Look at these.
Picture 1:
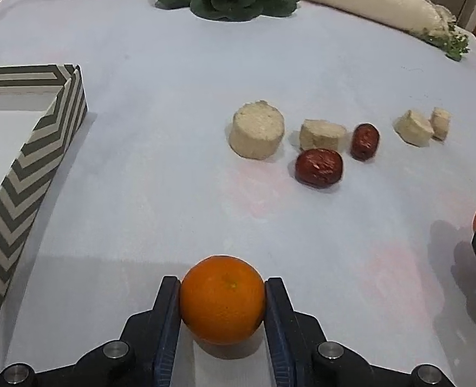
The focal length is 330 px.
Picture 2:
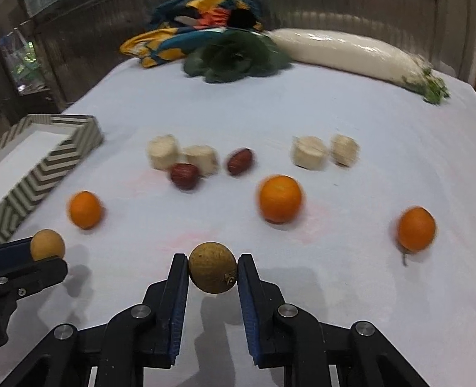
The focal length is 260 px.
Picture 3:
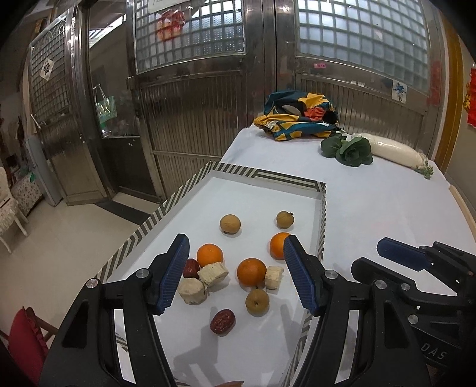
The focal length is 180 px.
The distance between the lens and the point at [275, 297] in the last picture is 17.7 cm.
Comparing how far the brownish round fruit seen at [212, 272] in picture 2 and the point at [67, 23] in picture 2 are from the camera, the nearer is the brownish round fruit seen at [212, 272] in picture 2.
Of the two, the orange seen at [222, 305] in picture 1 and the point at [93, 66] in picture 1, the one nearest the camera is the orange seen at [222, 305] in picture 1.
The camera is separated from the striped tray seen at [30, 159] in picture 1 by 13.4 cm.
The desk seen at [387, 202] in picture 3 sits 28.8 cm from the camera.
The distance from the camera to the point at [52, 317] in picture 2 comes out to 13.4 cm.
